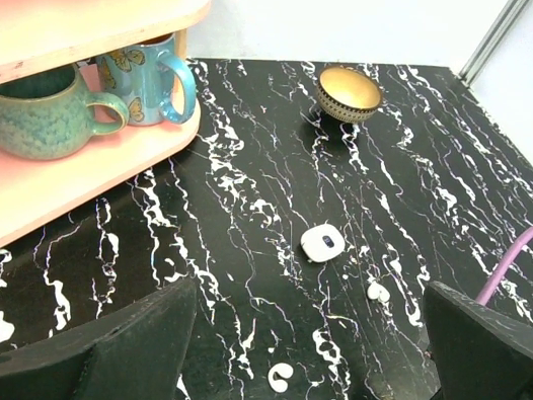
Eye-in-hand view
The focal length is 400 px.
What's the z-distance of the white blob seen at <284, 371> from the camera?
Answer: ~41.0cm.
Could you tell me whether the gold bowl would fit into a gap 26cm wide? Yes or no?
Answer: Yes.
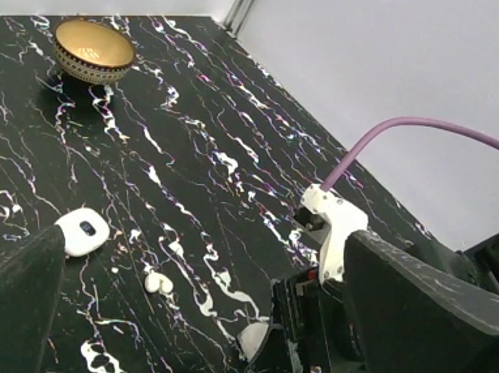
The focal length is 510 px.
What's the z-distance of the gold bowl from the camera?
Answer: ~69.3cm.
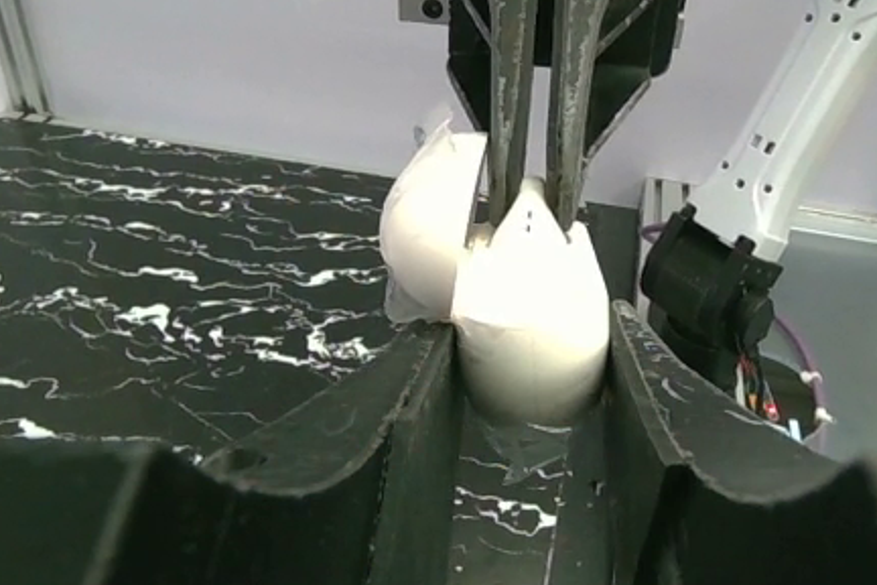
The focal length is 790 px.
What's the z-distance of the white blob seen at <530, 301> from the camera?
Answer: ~11.6cm.
